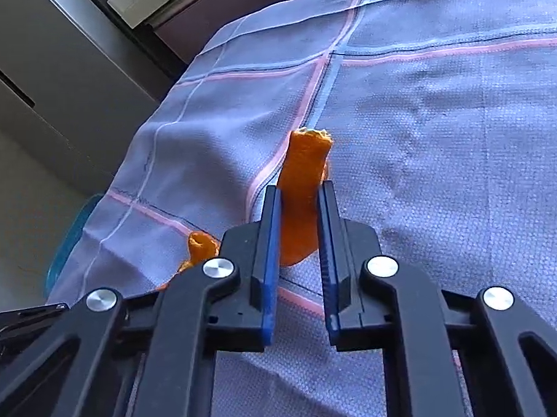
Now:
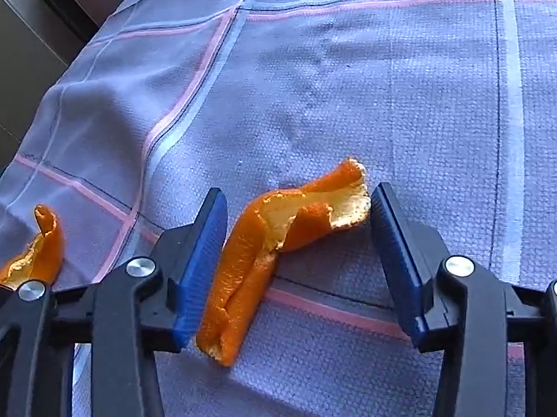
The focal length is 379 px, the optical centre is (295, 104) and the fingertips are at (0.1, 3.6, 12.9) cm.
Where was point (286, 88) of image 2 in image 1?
[386, 137]
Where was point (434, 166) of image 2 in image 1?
[525, 214]
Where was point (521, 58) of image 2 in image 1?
out of view
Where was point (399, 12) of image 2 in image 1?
[489, 58]
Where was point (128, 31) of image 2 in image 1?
[219, 72]
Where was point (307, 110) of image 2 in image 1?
[407, 159]
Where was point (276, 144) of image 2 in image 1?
[379, 192]
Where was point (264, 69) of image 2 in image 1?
[363, 117]
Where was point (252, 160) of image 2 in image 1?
[356, 208]
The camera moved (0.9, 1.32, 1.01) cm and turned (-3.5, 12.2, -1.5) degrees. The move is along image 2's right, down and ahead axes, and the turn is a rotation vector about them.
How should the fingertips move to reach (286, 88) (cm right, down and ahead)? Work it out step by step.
Match in image 1: (386, 137)
Lens distortion: small
Without the rotation = (386, 137) rotated by (3.5, -12.2, 1.5) degrees = (303, 114)
Parallax in y = 114 - 88 = 26 px
Pixels from centre = 114 - 104 = 10 px
Depth = (focal length * move down - pixels from centre * move ahead) / parallax = (379 * 1.32 - 10 * 1.01) / 26 = (500.28 - 10.1) / 26 = 490.18 / 26 = 18.9 cm
Right of the camera = (x - centre x) * depth / focal length = (286 - 295) * 18.9 / 379 = -0.4 cm
Down from the camera = (y - centre y) * depth / focal length = (88 - 104) * 18.9 / 379 = -0.8 cm
From the fingertips = (right, down, depth) - fingertips = (-0.4, -0.8, 18.9) - (0.1, 3.6, 12.9) = (-0.5, -4.4, 6.0) cm
Between the fingers? no
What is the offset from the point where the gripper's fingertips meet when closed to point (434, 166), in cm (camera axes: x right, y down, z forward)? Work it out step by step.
Match in image 1: (525, 214)
Lens distortion: too large to triangulate
Depth ≈ 12.2 cm
Right of the camera ≈ 4.7 cm
Down from the camera ≈ 2.1 cm
From the fingertips = (right, down, depth) - fingertips = (4.7, 2.1, 12.2) - (0.1, 3.6, 12.9) = (4.6, -1.5, -0.7) cm
Between the fingers? maybe
